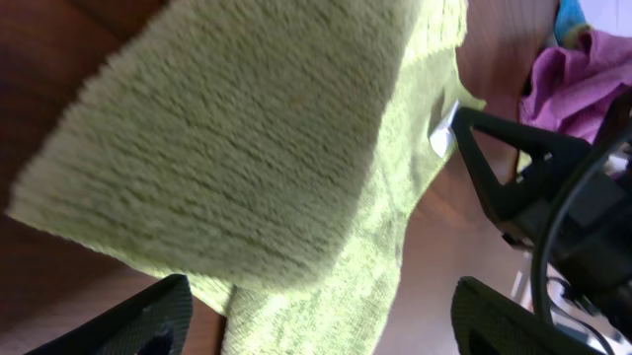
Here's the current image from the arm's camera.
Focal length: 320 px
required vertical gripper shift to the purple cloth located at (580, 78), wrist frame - 0.6 inches up
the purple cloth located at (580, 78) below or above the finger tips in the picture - above
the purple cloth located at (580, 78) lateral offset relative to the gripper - 11.8 inches right
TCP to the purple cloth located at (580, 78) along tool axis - 12.1 inches
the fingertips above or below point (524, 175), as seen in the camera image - below
